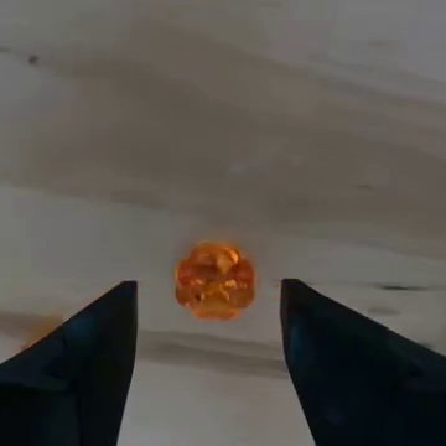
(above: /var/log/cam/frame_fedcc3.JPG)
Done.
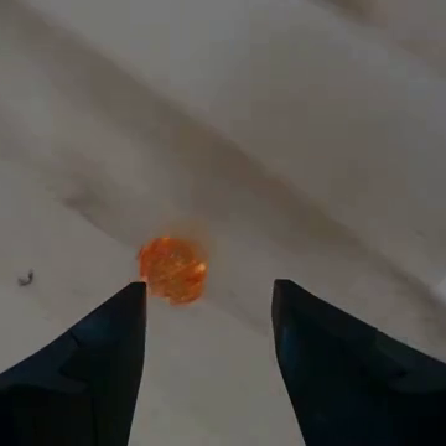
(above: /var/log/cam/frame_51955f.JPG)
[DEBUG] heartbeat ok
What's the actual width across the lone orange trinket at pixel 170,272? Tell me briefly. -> The estimated width of the lone orange trinket at pixel 170,272 is 0.9 inches.
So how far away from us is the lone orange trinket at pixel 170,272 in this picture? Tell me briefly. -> The lone orange trinket at pixel 170,272 is at a depth of 5.3 inches.
